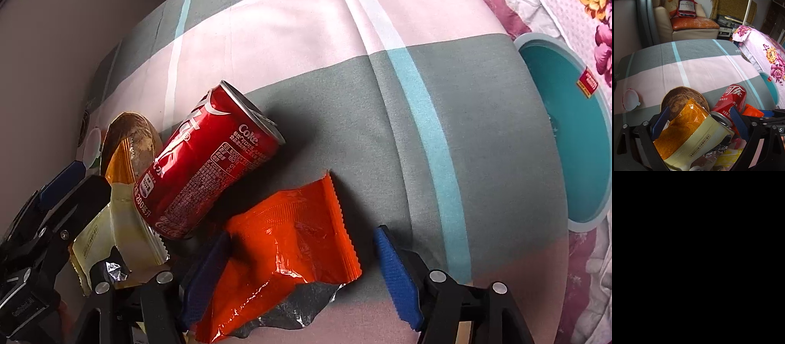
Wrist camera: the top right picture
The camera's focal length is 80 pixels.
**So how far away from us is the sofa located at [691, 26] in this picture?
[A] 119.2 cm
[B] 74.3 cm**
B

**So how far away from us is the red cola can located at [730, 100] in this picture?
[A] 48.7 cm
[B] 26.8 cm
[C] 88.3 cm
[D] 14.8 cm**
D

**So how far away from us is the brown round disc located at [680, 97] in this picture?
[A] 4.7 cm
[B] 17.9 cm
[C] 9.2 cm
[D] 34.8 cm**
B

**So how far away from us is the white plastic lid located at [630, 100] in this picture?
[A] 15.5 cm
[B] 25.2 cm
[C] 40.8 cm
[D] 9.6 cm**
A

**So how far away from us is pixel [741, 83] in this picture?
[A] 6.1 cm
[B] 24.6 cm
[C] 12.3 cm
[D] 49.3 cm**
B

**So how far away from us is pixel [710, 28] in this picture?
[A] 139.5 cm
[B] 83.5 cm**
B

